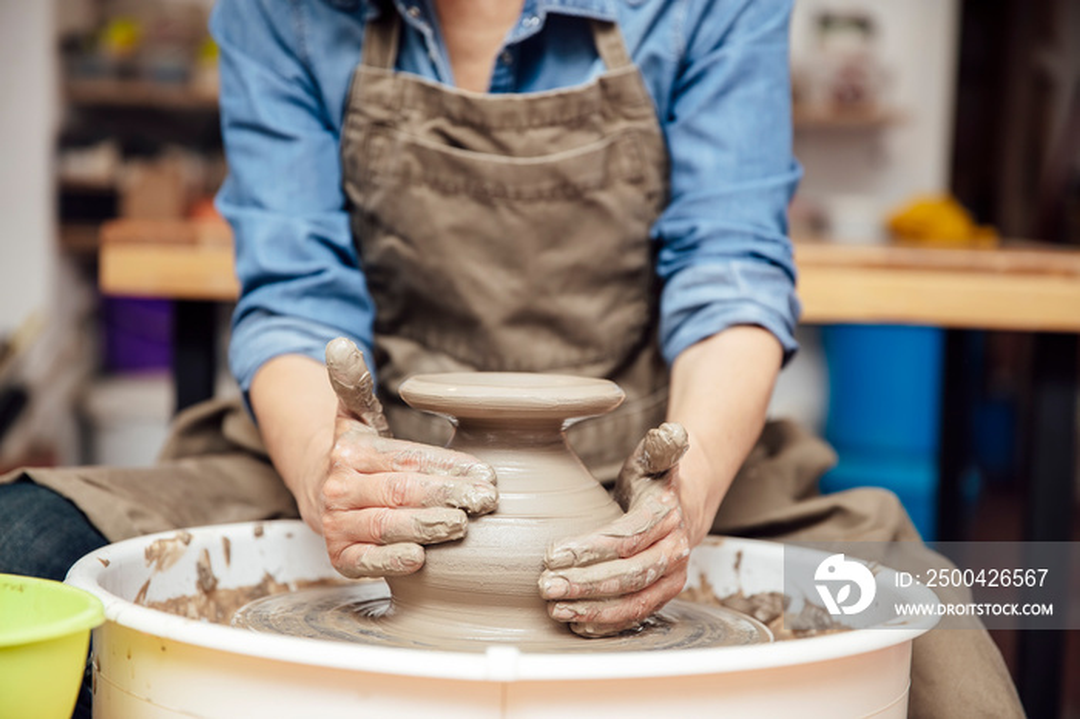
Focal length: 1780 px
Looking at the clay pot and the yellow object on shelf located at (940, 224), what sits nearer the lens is the clay pot.
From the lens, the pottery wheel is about 1.0 metres away.
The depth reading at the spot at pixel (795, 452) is 1.3 metres.
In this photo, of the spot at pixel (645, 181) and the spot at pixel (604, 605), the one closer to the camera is the spot at pixel (604, 605).
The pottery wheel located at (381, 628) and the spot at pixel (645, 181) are 0.4 metres apart.
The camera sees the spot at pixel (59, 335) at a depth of 3.3 metres.
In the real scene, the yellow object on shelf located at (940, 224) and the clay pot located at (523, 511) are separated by 1.7 metres, point to point.
